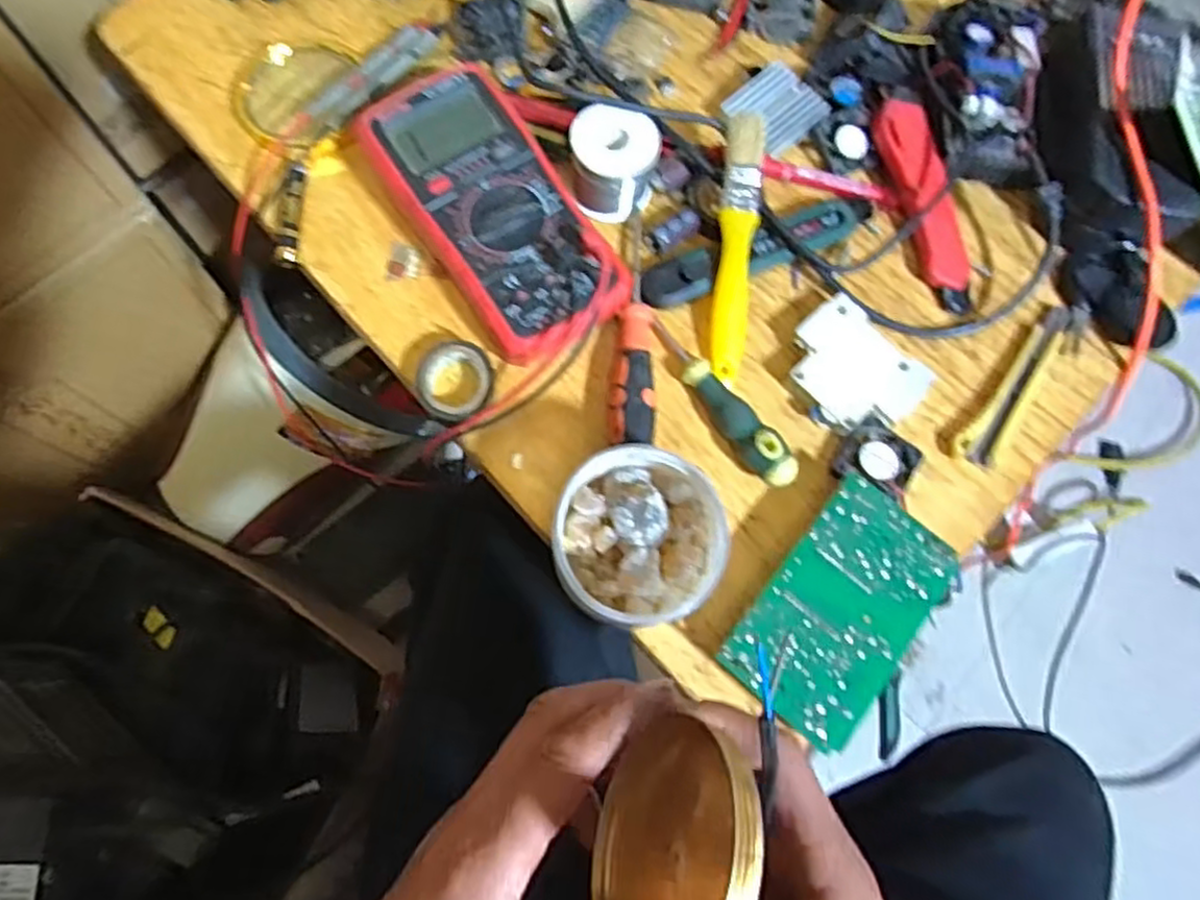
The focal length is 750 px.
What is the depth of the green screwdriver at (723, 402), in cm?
43.4
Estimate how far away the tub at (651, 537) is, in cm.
38.5
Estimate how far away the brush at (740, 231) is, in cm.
45.8
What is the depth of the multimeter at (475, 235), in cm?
45.3
